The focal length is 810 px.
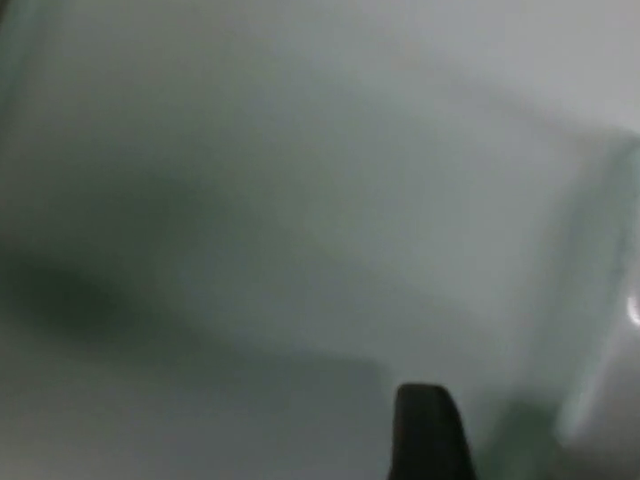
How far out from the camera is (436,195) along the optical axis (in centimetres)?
13.3

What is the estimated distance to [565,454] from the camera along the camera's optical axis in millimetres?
140

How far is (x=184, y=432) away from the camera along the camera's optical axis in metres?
0.131

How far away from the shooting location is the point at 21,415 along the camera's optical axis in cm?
12.7

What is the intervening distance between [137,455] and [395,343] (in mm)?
45

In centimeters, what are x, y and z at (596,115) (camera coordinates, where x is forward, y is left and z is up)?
(13.5, -4.6, 2.1)

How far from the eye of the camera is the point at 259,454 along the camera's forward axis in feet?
0.435

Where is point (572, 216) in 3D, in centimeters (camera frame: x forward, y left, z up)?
(13.6, -4.2, 0.4)

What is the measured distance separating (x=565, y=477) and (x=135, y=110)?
3.73 inches

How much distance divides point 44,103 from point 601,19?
0.090m

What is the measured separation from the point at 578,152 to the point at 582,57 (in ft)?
0.051

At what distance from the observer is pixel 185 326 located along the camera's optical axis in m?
0.129

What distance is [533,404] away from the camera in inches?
5.45

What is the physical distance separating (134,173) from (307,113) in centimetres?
2.9

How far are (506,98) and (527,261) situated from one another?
2.7 cm

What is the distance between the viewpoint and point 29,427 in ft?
0.417

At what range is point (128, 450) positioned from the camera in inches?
5.11

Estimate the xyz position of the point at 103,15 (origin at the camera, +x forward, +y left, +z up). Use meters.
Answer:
(0.123, 0.033, 0.034)
